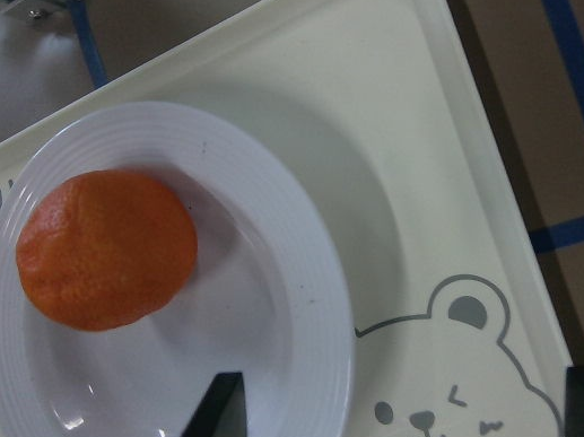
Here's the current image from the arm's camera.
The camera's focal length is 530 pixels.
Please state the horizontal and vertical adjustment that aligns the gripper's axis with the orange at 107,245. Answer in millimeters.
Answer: In the tool frame, pointing the fingers straight at the orange at 107,245 calls for a shift of 116 mm left and 29 mm up.
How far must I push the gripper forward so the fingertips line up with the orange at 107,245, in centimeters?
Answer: The gripper's remaining advance to be level with the orange at 107,245 is 6 cm.
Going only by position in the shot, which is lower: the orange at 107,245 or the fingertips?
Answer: In the shot, the fingertips appear lower than the orange at 107,245.
